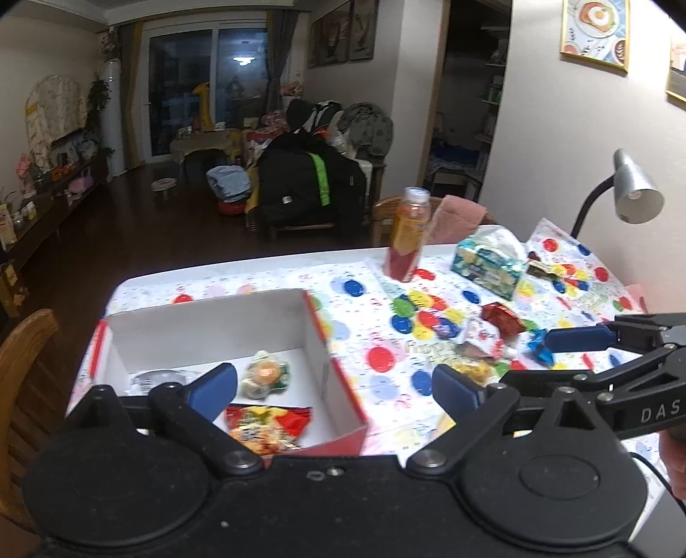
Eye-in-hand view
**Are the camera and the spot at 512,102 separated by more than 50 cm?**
yes

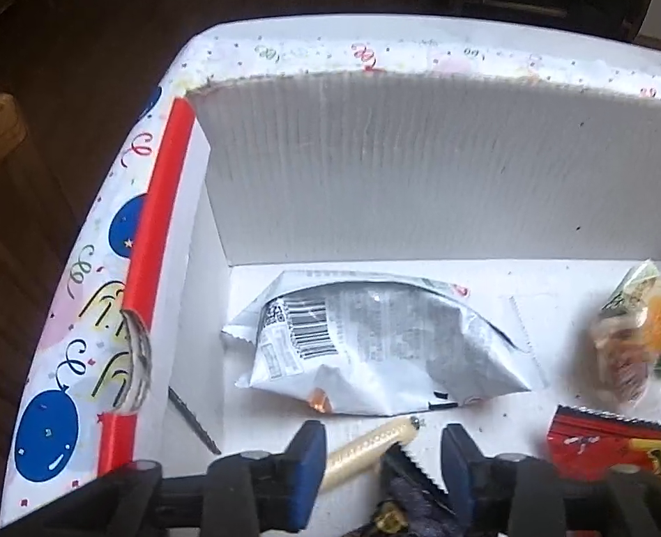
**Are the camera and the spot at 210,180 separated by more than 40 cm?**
no

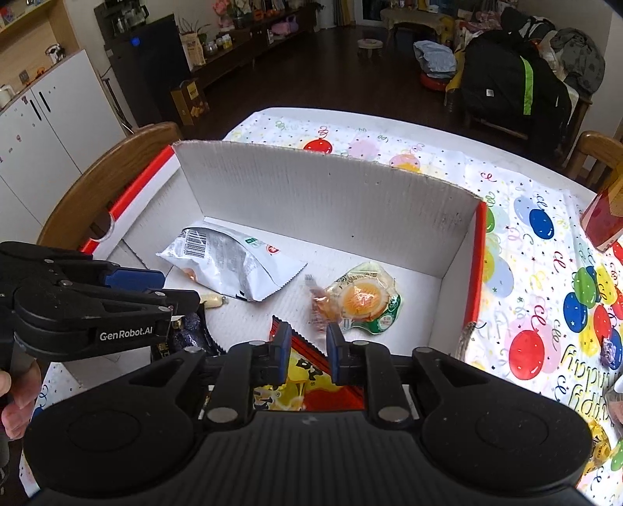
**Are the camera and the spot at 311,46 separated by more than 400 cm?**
no

